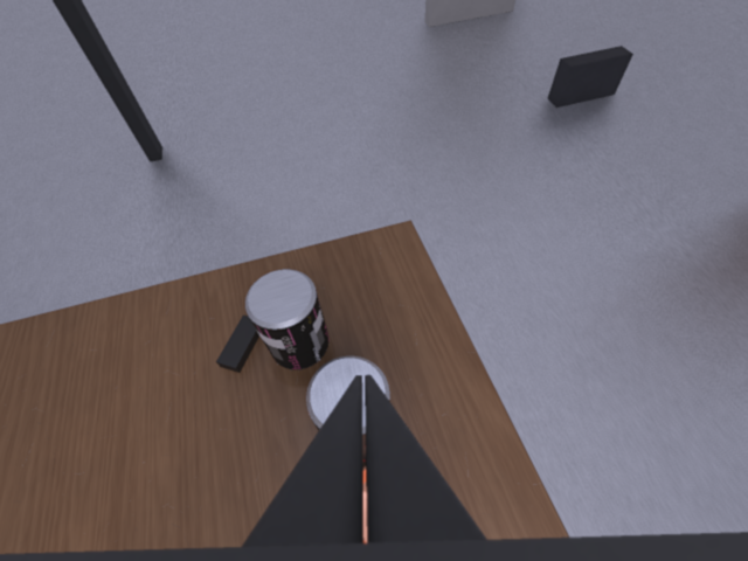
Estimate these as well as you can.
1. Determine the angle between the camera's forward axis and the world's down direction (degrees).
36
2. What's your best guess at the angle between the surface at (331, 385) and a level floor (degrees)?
0
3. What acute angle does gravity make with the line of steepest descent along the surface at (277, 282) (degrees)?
90
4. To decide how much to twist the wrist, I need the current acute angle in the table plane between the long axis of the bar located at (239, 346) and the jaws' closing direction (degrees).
71
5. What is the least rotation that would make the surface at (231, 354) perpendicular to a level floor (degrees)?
90
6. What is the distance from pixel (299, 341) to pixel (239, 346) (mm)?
106
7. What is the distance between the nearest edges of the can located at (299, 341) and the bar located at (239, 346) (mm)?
18
